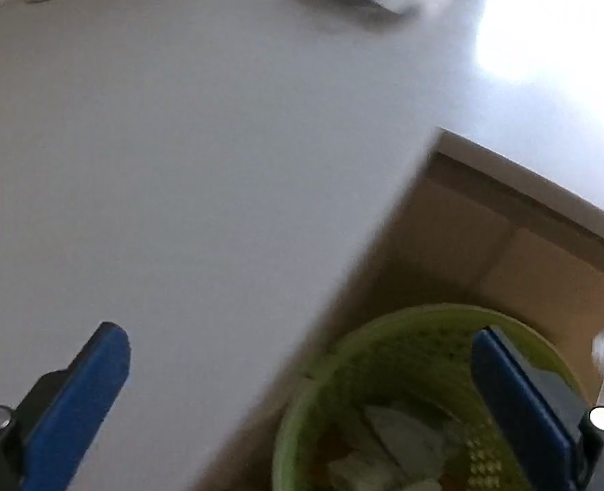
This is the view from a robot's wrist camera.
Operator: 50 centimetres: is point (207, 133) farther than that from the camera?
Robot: No.
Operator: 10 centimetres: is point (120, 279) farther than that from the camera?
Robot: Yes.
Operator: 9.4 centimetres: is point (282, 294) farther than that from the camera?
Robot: Yes.
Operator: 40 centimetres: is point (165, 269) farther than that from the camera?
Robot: No.
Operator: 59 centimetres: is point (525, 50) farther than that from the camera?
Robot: No.
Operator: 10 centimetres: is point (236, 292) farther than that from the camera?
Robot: Yes.
